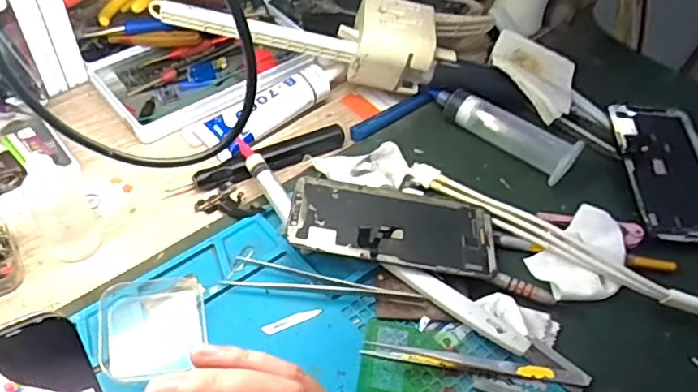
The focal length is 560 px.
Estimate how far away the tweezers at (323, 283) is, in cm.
37.1
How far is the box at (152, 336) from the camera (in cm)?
34.2
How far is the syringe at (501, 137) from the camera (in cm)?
44.6
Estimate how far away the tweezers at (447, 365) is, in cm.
33.9
